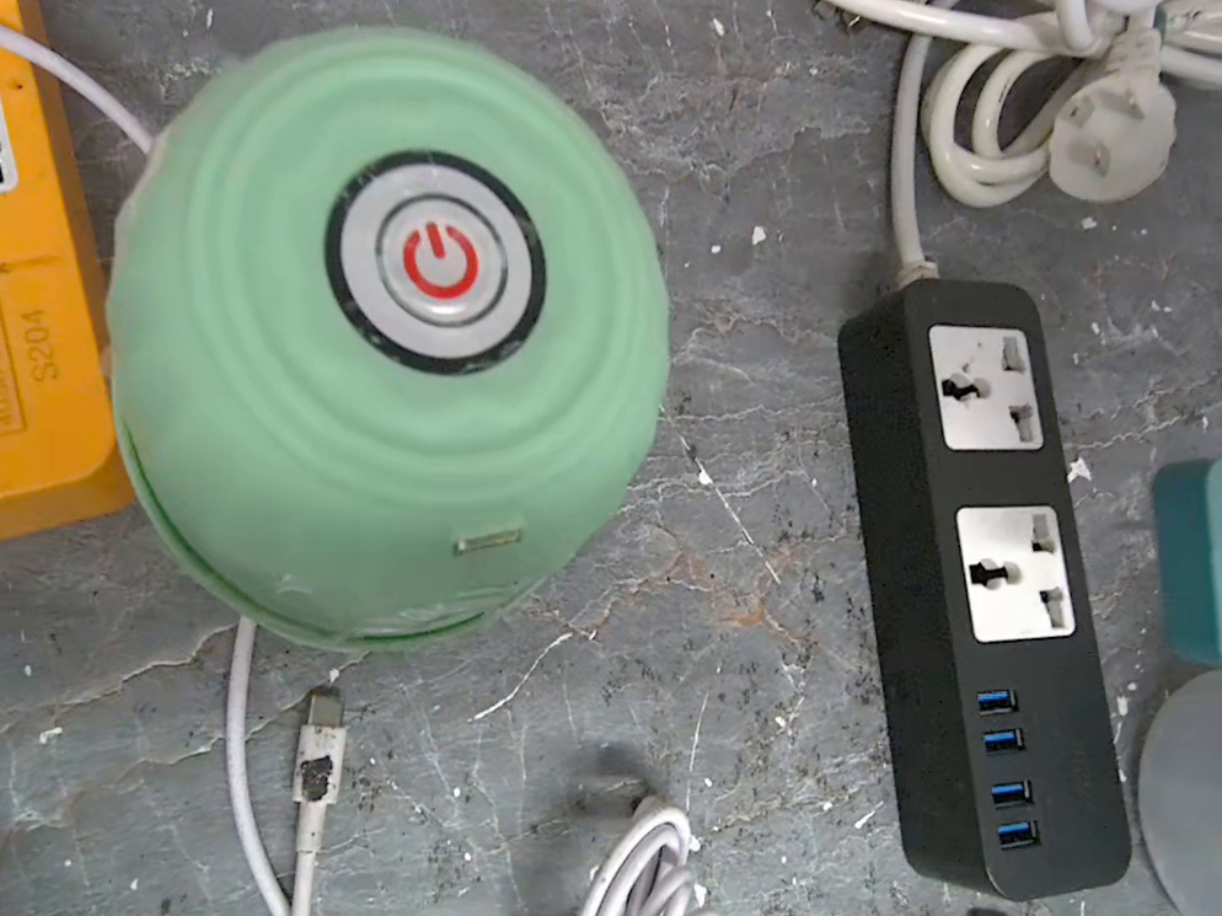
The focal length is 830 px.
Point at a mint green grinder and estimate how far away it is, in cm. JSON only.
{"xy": [391, 342], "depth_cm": 10.5}
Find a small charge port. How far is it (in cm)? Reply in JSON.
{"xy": [489, 537], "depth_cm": 10.8}
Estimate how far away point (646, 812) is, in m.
0.198
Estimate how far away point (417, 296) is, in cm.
10.8
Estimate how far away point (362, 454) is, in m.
0.102
